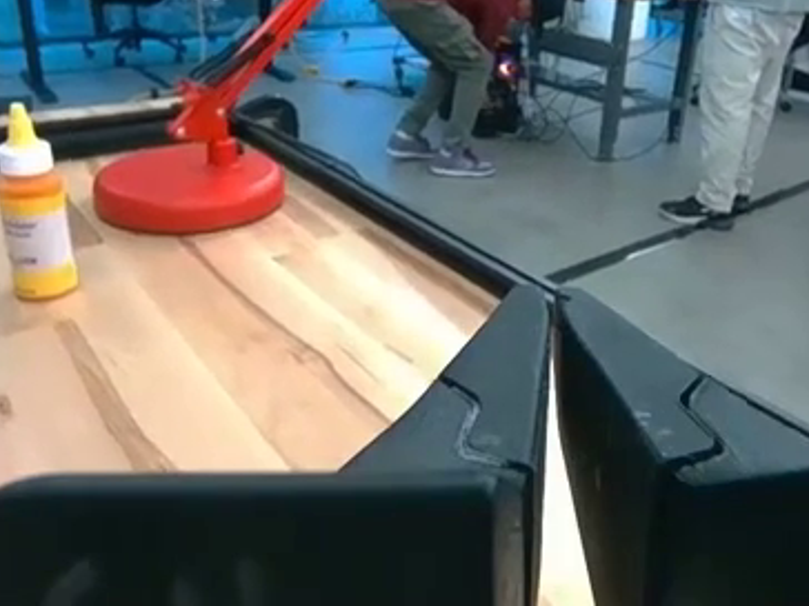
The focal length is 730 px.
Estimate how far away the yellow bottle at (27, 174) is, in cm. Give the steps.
True size ≈ 11.9 cm
Edge pixels: (14, 103), (51, 297)
Size in pixels = √((51 - 14)² + (297 - 103)²) = 197 px
Depth = focal length · true size / size in pixels = 730 · 11.9 / 197 = 44.1 cm
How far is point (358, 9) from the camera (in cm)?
445.0
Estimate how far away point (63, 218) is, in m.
0.45
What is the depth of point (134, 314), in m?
0.44
